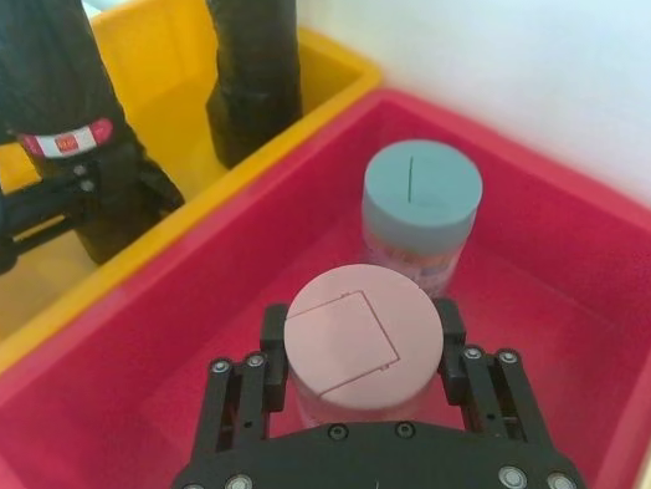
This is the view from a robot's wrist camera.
<question>whats closer to the camera pixel (31, 310) or pixel (308, 87)</question>
<answer>pixel (31, 310)</answer>
<question>Depth reading at pixel (579, 396), in m? Leave out the unit.</question>
<answer>0.224</answer>
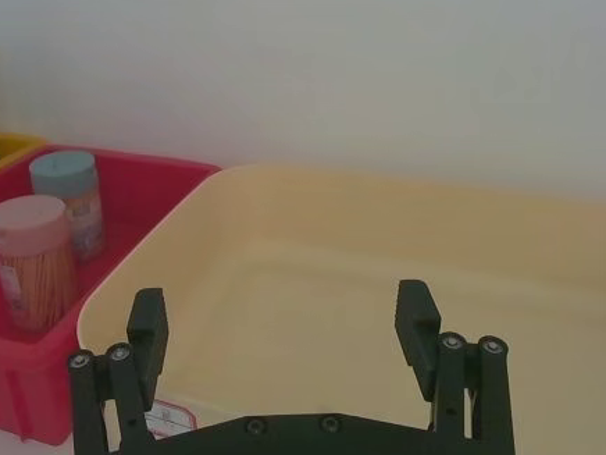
<question>whats closer to the camera pixel (46, 369) or pixel (227, 46)</question>
<answer>pixel (46, 369)</answer>
<question>Depth reading at pixel (574, 292), in m? Leave out the unit.</question>
<answer>0.417</answer>
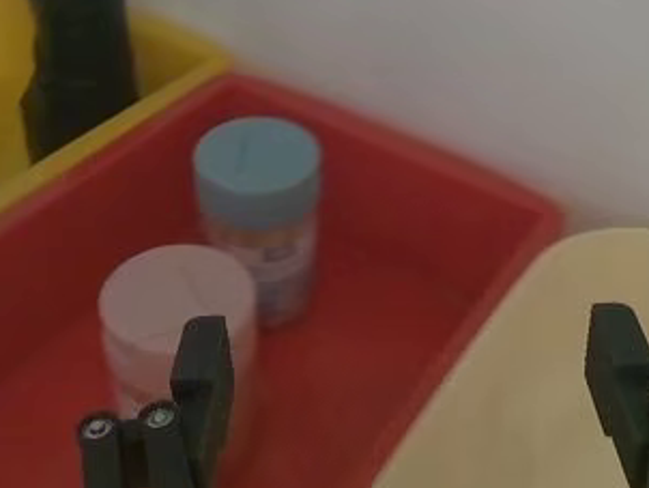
<question>whats closer to the camera pixel (385, 484) or pixel (84, 198)</question>
<answer>pixel (385, 484)</answer>
<question>Depth reading at pixel (357, 327), in m? Leave out the unit.</question>
<answer>0.370</answer>
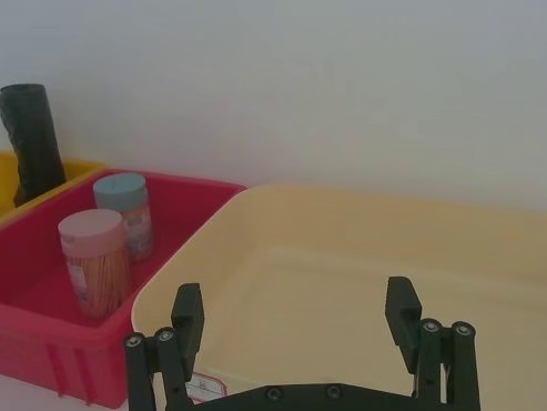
<question>Depth reading at pixel (526, 33), in m? Leave out the unit.</question>
<answer>0.343</answer>
